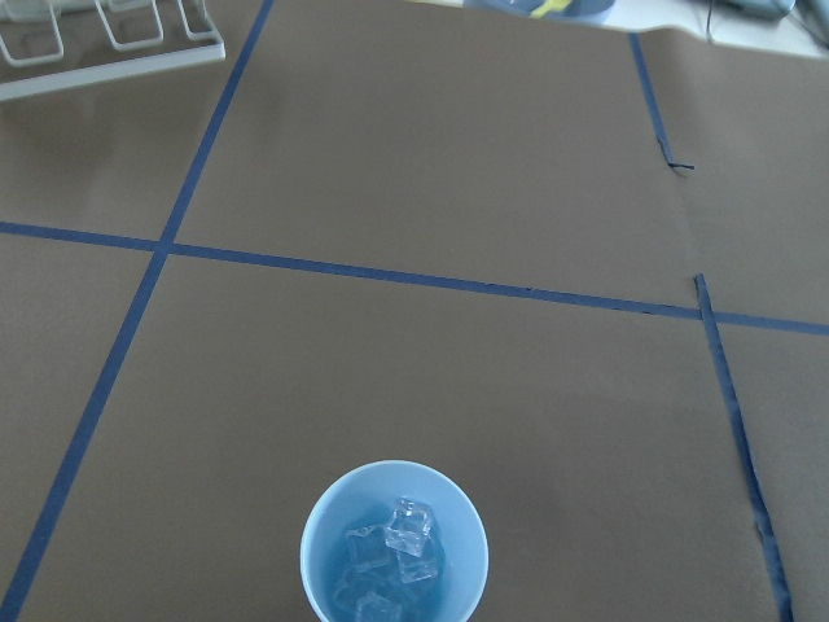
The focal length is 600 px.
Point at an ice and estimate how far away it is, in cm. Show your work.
Pixel: (407, 531)
Opposite edges: (400, 551), (416, 502)
Size in the image = √((416 − 400)² + (551 − 502)²) = 52 px
Actual size ≈ 2.5 cm
Depth = focal length × actual size / size in the image = 600 × 2.5 / 52 = 28.8 cm
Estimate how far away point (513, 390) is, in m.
0.395
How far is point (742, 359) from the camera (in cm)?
43.0
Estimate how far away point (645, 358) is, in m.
0.422
